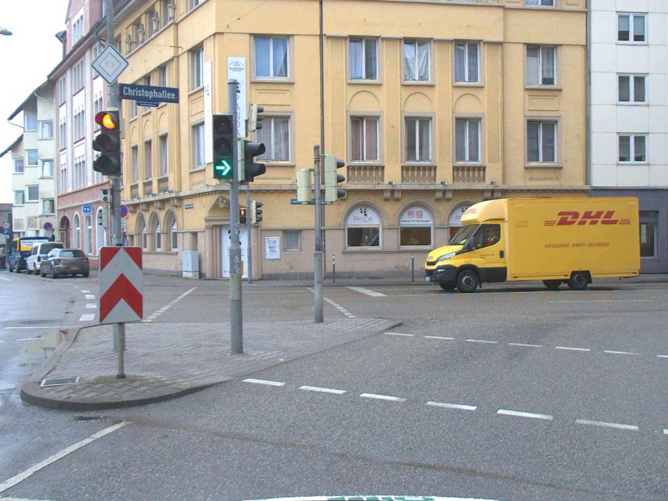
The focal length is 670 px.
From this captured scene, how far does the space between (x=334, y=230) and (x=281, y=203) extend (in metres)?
2.47

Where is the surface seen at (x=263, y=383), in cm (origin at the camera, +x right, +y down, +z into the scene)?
(-77, 138, 736)

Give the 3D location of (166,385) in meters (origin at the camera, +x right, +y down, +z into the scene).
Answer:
(-1.73, 1.32, 6.99)

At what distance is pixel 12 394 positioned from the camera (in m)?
7.03

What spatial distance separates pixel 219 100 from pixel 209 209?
4.39 metres

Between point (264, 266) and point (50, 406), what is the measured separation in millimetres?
21795

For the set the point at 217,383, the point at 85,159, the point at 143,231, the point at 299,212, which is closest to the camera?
the point at 217,383

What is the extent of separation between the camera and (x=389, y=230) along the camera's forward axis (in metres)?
28.8

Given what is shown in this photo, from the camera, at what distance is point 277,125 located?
2871cm

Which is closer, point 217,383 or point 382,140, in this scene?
point 217,383

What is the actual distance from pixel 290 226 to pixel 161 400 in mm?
21937

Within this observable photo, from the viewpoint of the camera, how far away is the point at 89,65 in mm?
8707

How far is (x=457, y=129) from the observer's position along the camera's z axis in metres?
29.5

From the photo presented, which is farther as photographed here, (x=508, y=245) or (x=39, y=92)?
(x=39, y=92)

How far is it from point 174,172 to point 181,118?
237 cm

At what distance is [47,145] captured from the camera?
5500 cm

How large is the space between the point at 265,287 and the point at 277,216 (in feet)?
13.7

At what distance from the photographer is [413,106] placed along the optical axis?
28687mm

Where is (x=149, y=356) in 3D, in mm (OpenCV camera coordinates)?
(-2435, 1334, 8963)

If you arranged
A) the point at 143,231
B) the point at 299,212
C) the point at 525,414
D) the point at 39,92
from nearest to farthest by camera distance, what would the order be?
1. the point at 525,414
2. the point at 299,212
3. the point at 143,231
4. the point at 39,92

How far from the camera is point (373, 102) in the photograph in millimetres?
28455

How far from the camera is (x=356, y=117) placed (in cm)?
2861

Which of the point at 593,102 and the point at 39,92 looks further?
the point at 39,92
